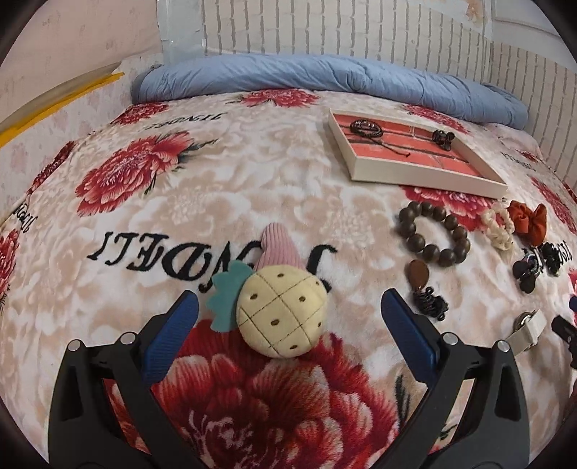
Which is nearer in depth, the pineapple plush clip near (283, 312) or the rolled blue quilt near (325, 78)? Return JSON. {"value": "pineapple plush clip"}
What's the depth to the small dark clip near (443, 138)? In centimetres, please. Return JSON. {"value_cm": 38.7}
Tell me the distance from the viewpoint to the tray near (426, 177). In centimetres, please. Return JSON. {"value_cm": 26.3}
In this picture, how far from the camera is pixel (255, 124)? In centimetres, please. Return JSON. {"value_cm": 43.1}
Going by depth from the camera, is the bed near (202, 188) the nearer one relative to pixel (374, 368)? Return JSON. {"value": false}
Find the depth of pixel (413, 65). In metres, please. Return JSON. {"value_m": 0.884}
